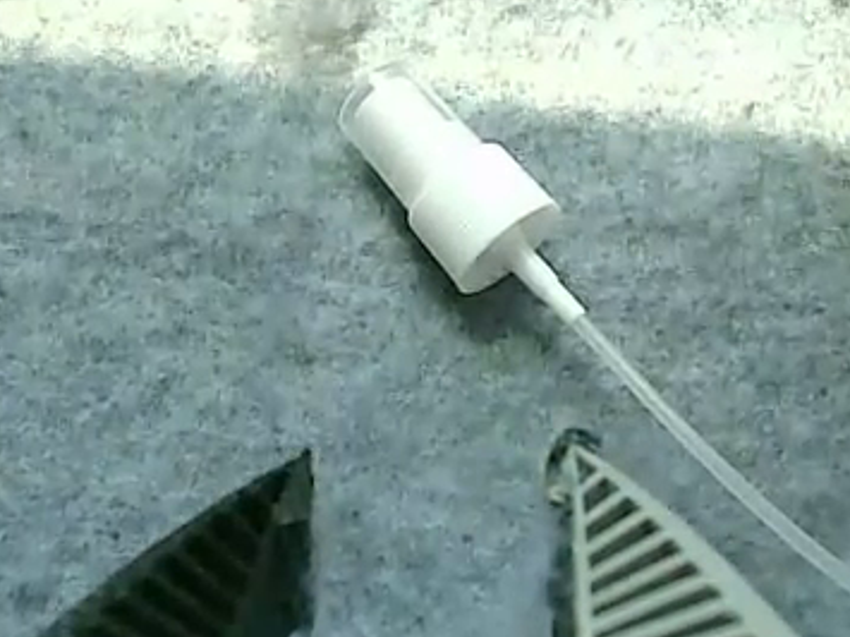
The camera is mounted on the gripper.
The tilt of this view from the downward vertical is 19°.
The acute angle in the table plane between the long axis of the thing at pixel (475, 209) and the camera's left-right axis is 53°.
